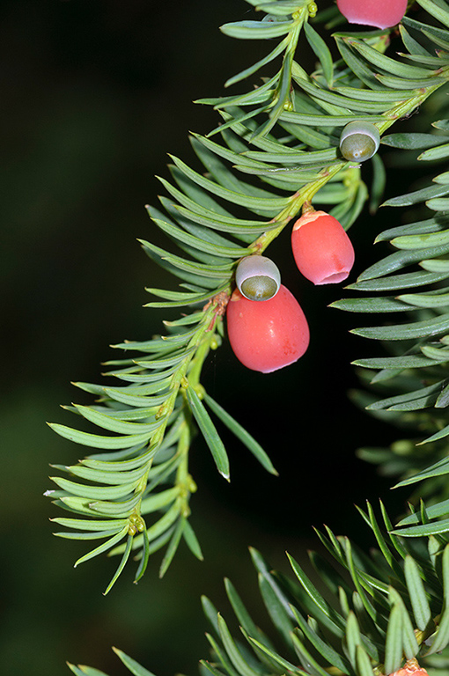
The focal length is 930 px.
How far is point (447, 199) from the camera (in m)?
0.112
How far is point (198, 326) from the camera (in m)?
0.127
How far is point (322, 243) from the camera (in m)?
0.119
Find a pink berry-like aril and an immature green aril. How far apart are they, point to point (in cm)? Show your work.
Pink berry-like aril: pixel (267, 330), depth ≈ 12.1 cm
Immature green aril: pixel (257, 277), depth ≈ 11.7 cm
Gap in the image plane ≈ 0.7 cm
Depth gap = 12.1 − 11.7 = 0.4 cm
Total distance = √(gap in the image plane² + depth gap²) = √(0.7² + 0.4²) = 0.8 cm
